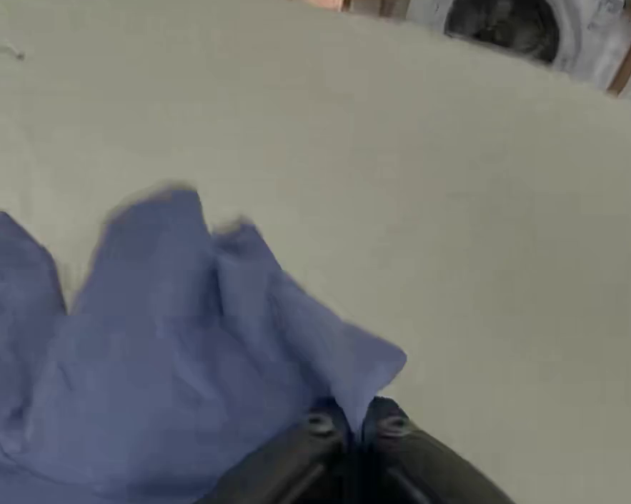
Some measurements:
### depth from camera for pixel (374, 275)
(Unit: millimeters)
around 250 mm

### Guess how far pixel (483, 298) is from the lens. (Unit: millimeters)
around 245 mm

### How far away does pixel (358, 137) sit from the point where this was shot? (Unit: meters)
around 0.35 m

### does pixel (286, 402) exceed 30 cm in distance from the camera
no

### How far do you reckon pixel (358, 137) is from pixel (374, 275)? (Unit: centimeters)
around 15 cm

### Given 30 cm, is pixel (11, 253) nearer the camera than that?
yes

